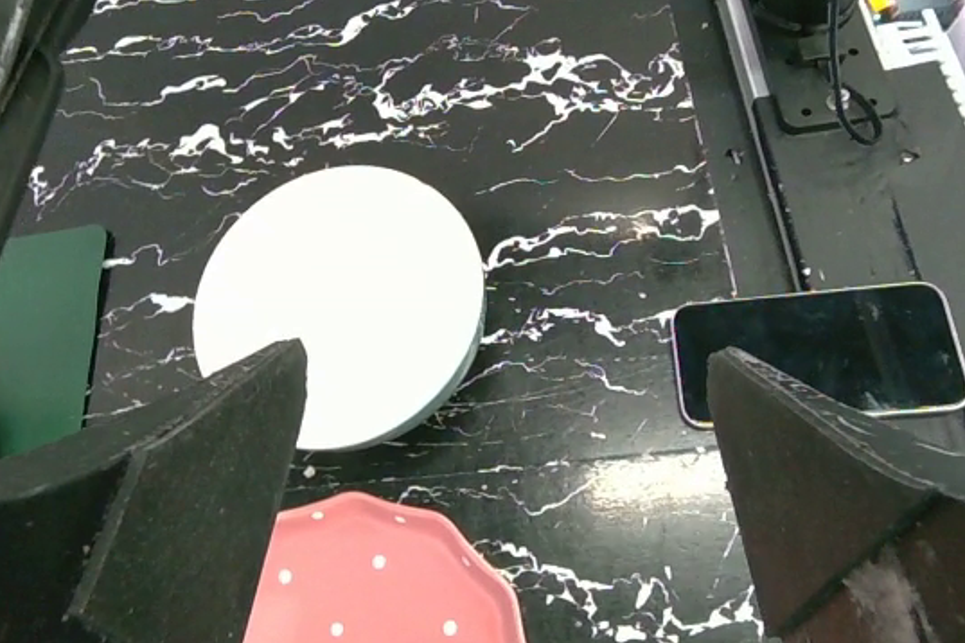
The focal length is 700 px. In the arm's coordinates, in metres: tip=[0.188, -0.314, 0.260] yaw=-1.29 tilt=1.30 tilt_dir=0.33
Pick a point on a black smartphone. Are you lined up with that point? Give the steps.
Black smartphone: at (877, 349)
Going straight down, the gripper lands at: (582, 506)
Gap right in the picture ≈ 0.161 m
Gap up in the picture ≈ 0.077 m
Picture right, in the arm's axes = (cos(yaw), sin(yaw)) = (cos(-1.29), sin(-1.29)) = (0.277, -0.961)
Picture up, in the arm's axes = (-sin(yaw), cos(yaw)) = (0.961, 0.277)
Move = gap right · picture right + gap up · picture up = 0.161 · (0.277, -0.961) + 0.077 · (0.961, 0.277) = (0.119, -0.133) m
Goal = tip + move = (0.188, -0.314) + (0.119, -0.133) = (0.307, -0.447) m
Distance to move = √(0.119² + (-0.133)²) = 0.178 m
Lined up (within 0.02 m)? 0.178 ≥ 0.02, so no
